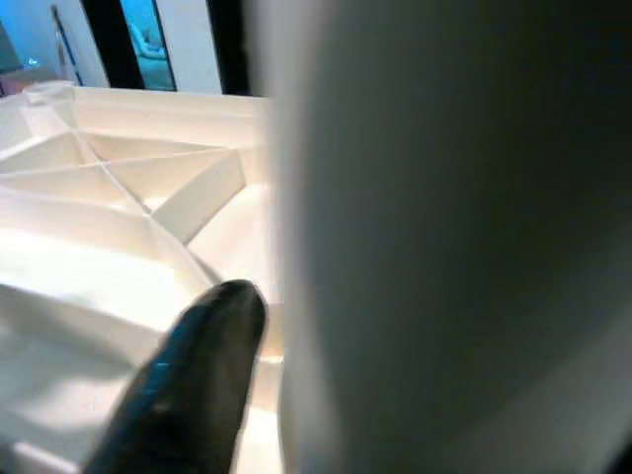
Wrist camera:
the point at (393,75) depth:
40 millimetres
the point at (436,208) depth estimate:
43 millimetres
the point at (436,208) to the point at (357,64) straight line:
17 millimetres
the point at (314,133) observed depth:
44 millimetres
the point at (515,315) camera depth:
48 millimetres
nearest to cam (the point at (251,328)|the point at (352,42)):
the point at (352,42)
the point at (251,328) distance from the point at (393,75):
59 millimetres
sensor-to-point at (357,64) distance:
40 millimetres
